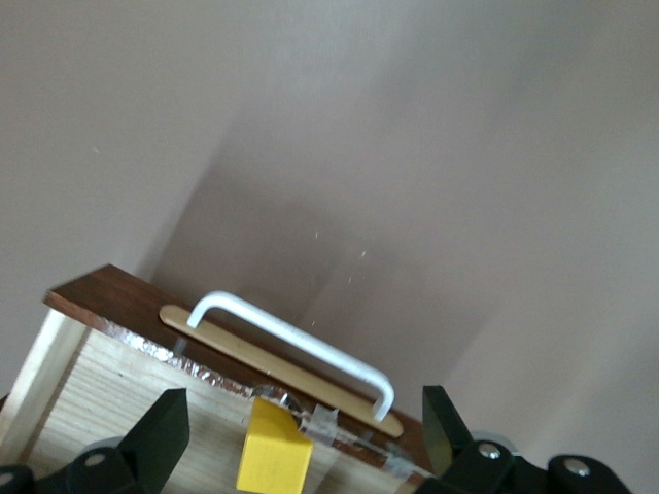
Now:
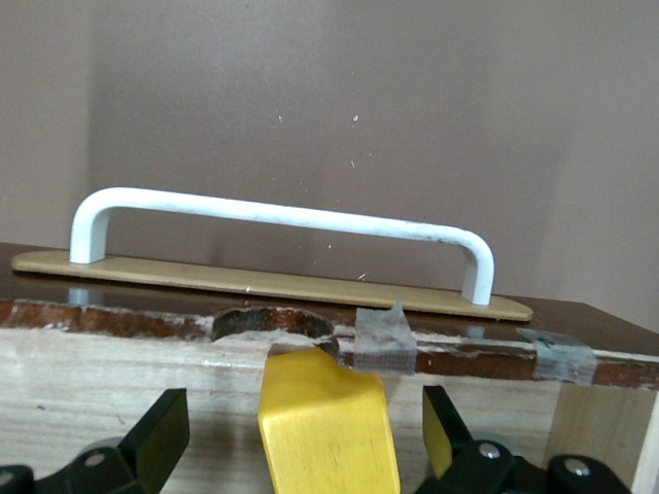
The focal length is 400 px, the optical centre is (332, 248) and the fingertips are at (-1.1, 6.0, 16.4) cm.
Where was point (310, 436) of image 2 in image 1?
[268, 454]
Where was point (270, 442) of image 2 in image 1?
[247, 448]
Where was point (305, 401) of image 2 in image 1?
[272, 435]
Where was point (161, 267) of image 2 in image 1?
[227, 338]
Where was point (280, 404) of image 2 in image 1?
[260, 432]
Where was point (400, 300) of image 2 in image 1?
[339, 404]
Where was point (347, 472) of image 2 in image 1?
[278, 477]
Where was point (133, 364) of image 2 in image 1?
[181, 372]
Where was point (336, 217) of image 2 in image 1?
[325, 349]
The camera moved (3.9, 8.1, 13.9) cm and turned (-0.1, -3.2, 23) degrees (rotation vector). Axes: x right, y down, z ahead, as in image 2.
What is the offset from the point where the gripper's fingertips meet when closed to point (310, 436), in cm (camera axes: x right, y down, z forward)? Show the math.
Same point in image 1: (268, 454)
Lens distortion: small
Corrected for the turn = (268, 454) rotated by (0.1, 3.2, -23) degrees = (375, 457)
Parallax in x = 375 − 310 = 65 px
Pixels from centre = 375 − 332 = 43 px
Depth = (focal length × move right − pixels from centre × move ahead) / parallax = (400 × 3.9 − 43 × 13.9) / 65 = (1560 − 597.7) / 65 = 962.3 / 65 = 14.8 cm
Right of the camera = (x − centre x) × depth / focal length = (310 − 332) × 14.8 / 400 = -0.8 cm
Down from the camera = (y − centre y) × depth / focal length = (436 − 248) × 14.8 / 400 = 7.0 cm
From the fingertips = (right, down, depth) − fingertips = (-0.8, 7.0, 14.8) − (-1.1, 6.0, 16.4) = (0.3, 1.0, -1.6) cm
If I closed now, would that point be between the fingertips? yes
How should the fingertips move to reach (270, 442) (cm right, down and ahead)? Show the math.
Same point in image 1: (247, 448)
Lens distortion: small
Corrected for the turn = (247, 448) rotated by (0.1, 3.2, -23) degrees = (353, 459)
Parallax in x = 353 − 270 = 83 px
Pixels from centre = 353 − 332 = 21 px
Depth = (focal length × move right − pixels from centre × move ahead) / parallax = (400 × 3.9 − 21 × 13.9) / 83 = (1560 − 291.9) / 83 = 1268.1 / 83 = 15.3 cm
Right of the camera = (x − centre x) × depth / focal length = (270 − 332) × 15.3 / 400 = -2.4 cm
Down from the camera = (y − centre y) × depth / focal length = (442 − 248) × 15.3 / 400 = 7.4 cm
From the fingertips = (right, down, depth) − fingertips = (-2.4, 7.4, 15.3) − (-1.1, 6.0, 16.4) = (-1.3, 1.4, -1.1) cm
If I closed now, would that point be between the fingertips? maybe
